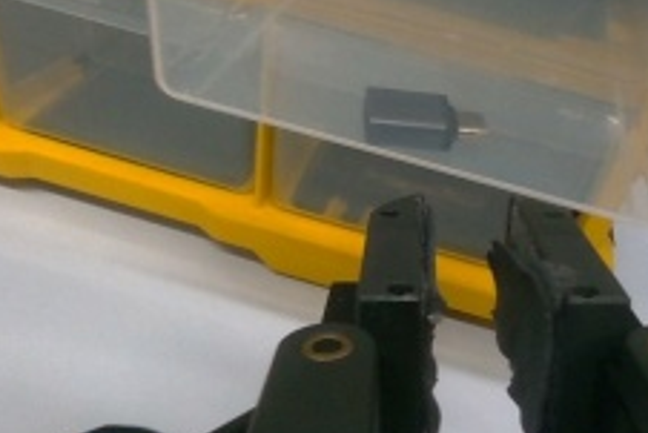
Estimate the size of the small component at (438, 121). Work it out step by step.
Real size ≈ 2.5 cm
Opposite edges: (366, 115), (483, 125)
Apparent size = √((483 - 366)² + (125 - 115)²) = 117 px
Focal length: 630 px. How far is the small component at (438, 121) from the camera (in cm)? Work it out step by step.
Distance from the camera = focal length × real size / apparent size = 630 × 2.5 / 117 = 13.5 cm
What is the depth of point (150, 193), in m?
0.254
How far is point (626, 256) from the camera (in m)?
0.310
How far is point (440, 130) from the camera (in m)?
0.130
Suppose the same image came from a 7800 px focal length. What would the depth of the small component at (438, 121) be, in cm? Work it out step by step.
Distance from the camera = focal length × real size / apparent size = 7800 × 2.5 / 117 = 166.7 cm
